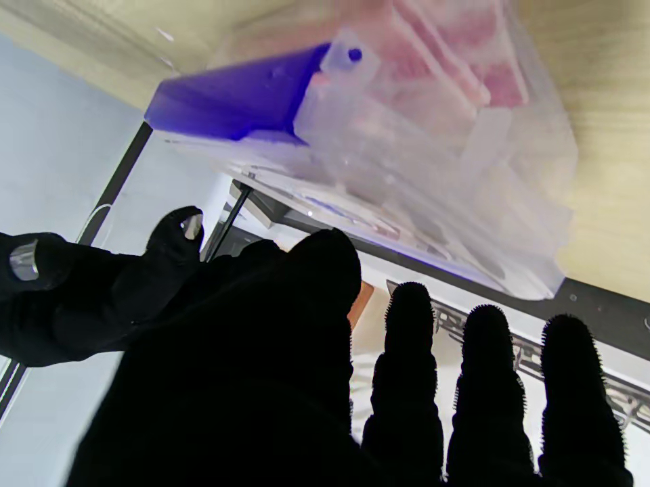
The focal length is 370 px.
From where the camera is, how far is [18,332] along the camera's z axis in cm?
19.0

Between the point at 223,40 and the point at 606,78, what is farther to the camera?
the point at 223,40

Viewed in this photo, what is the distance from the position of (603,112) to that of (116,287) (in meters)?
0.228

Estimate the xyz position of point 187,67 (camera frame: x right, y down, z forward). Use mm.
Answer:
(-117, -151, 333)

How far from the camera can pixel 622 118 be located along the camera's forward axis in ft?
0.464

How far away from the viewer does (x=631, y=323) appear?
404mm

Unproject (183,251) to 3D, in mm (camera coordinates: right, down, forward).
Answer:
(-65, 4, 181)

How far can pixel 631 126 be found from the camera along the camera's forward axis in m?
0.143

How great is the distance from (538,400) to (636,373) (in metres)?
0.113

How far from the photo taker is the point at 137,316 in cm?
18.7

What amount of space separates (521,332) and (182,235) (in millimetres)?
444

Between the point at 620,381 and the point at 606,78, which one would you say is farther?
the point at 620,381

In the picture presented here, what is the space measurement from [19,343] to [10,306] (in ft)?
0.062

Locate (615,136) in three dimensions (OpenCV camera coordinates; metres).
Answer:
(0.131, -0.049, 0.153)

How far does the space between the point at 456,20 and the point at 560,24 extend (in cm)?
3.5

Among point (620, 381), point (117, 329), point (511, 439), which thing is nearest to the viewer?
point (511, 439)

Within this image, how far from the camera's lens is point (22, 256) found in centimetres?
14.9

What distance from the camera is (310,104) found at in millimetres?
93

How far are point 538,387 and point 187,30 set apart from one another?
51.3 cm

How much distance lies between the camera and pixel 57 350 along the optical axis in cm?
19.3

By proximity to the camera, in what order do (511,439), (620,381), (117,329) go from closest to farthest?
(511,439) → (117,329) → (620,381)

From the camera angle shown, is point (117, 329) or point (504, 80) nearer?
point (504, 80)

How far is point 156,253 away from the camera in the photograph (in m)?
0.179
